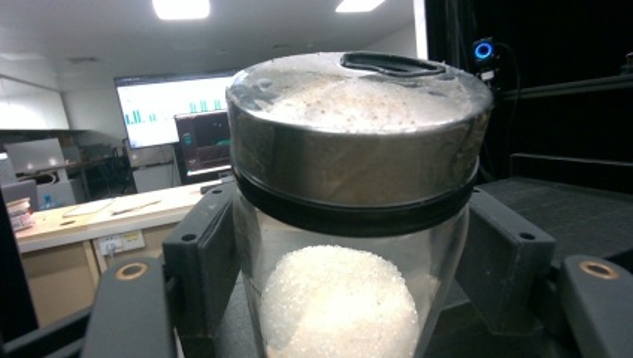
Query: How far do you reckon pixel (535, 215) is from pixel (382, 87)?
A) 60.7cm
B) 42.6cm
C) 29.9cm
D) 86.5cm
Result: C
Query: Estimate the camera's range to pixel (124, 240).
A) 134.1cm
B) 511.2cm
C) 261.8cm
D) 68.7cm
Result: A
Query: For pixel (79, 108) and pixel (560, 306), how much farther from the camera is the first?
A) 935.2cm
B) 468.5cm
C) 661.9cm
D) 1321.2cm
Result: B
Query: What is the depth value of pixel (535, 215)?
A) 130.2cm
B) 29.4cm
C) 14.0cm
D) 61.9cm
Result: B
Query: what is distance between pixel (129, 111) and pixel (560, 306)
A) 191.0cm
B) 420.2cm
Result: B
